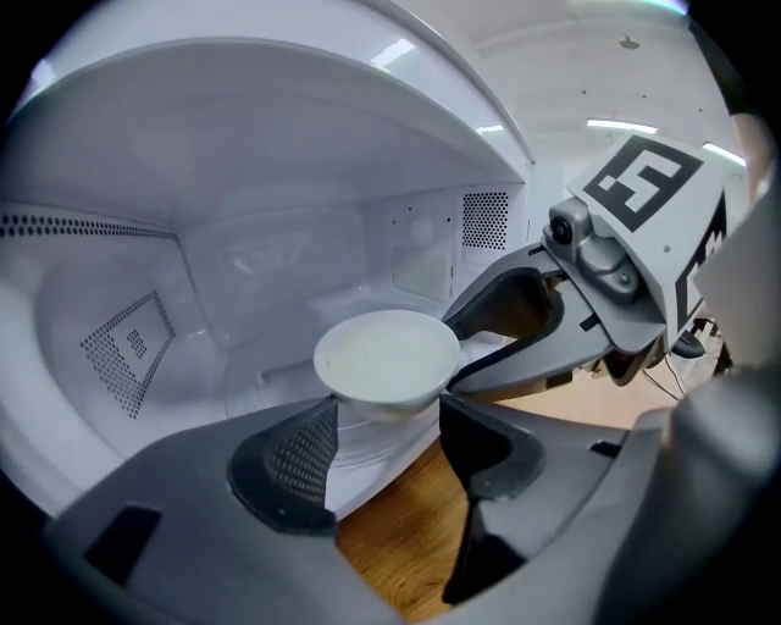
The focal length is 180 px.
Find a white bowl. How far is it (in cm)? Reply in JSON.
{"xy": [388, 358], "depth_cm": 11.1}
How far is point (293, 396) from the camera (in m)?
0.147
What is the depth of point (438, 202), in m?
0.193
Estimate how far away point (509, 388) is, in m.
0.086
